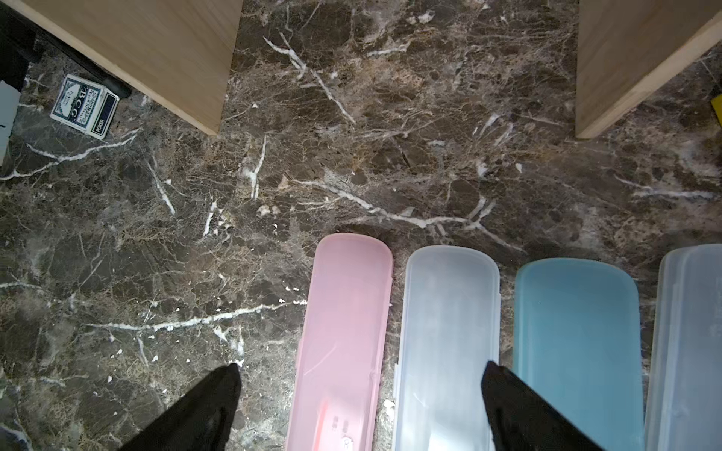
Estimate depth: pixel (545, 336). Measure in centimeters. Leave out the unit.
19.3
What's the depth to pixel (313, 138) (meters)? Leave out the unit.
0.279
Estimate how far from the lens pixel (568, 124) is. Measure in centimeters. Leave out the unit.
22.0
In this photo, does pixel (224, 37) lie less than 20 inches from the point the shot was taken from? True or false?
true
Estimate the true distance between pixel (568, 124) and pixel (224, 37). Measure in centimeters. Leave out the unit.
38.3
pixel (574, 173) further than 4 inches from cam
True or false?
true
